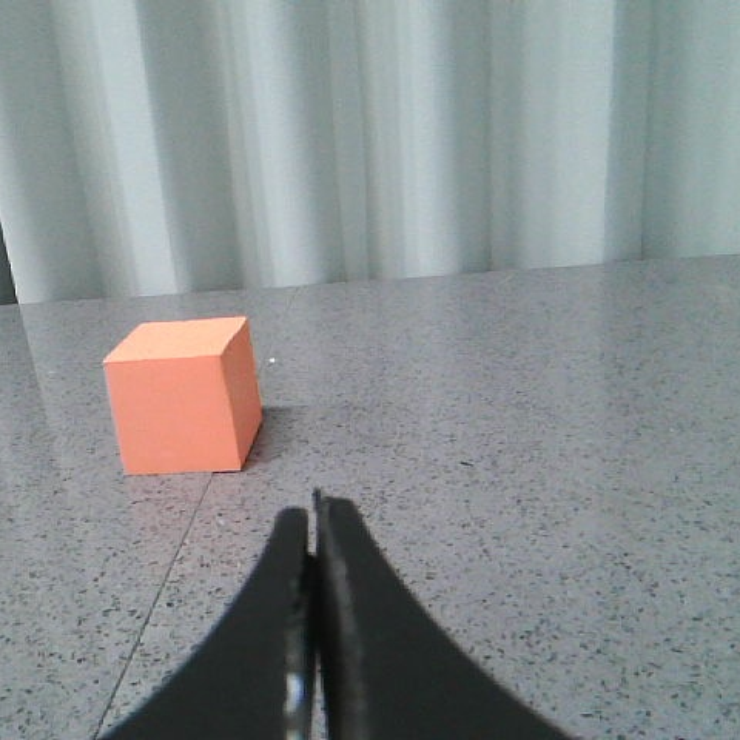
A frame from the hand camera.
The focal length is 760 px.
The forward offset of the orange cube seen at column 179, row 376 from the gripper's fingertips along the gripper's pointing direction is 24cm.
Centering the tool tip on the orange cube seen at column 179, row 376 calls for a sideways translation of 6cm left.
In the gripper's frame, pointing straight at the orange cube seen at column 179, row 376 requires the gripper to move down.
